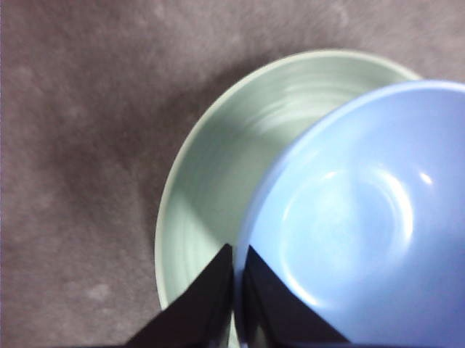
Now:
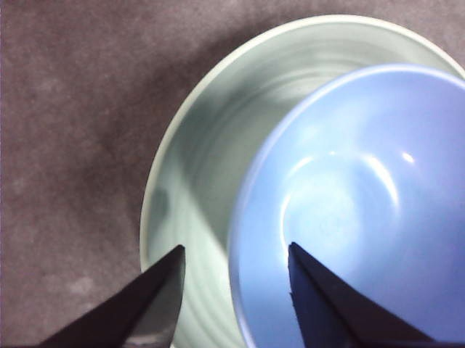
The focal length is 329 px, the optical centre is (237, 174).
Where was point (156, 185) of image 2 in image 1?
[169, 198]
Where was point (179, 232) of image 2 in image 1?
[189, 241]
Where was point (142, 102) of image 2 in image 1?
[155, 126]
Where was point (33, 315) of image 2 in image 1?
[54, 319]
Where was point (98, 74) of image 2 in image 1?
[118, 102]
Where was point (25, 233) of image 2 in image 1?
[50, 243]
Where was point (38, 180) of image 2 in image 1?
[63, 195]
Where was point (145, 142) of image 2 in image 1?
[158, 161]
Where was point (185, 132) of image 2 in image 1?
[195, 151]
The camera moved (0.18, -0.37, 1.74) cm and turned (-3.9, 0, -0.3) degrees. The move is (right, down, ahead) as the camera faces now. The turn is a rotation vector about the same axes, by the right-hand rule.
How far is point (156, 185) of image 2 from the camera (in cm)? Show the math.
Same point in image 1: (169, 198)
Lens distortion: small
With the camera's turn undone = (169, 198) rotated by (3.9, 0, 0.3) degrees = (169, 175)
Disparity in x = 169 - 156 = 13 px
Pixels from centre = 169 - 237 = -68 px
Depth = (focal length · move right - pixels from centre · move ahead) / disparity = (329 · 0.18 - (-68) · 1.74) / 13 = (59.22 - (-118.32)) / 13 = 177.54 / 13 = 13.7 cm
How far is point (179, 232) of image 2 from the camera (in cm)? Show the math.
Same point in image 1: (189, 241)
Lens distortion: small
With the camera's turn undone = (189, 241) rotated by (3.9, 0, 0.3) degrees = (189, 218)
Disparity in y = 218 - 232 = -14 px
Pixels from centre = 218 - 174 = 44 px
Depth = (focal length · move down - pixels from centre · move ahead) / disparity = (329 · (-0.37) - 44 · 1.74) / (-14) = (-121.73 - 76.56) / (-14) = -198.29 / (-14) = 14.2 cm
